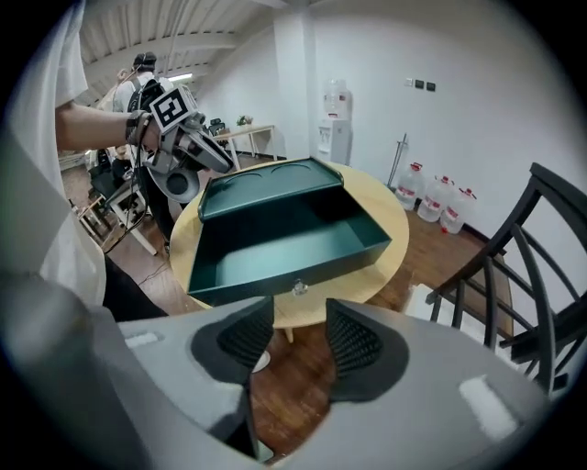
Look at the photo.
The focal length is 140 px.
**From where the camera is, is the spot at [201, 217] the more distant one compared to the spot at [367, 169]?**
no

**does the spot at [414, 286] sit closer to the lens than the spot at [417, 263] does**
yes

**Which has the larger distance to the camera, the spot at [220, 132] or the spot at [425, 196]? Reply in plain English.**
The spot at [220, 132] sits farther back.

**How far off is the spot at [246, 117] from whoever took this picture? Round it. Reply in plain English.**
Roughly 200 cm from the viewpoint.

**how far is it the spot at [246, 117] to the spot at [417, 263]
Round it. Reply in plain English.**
Looks like 319 cm.

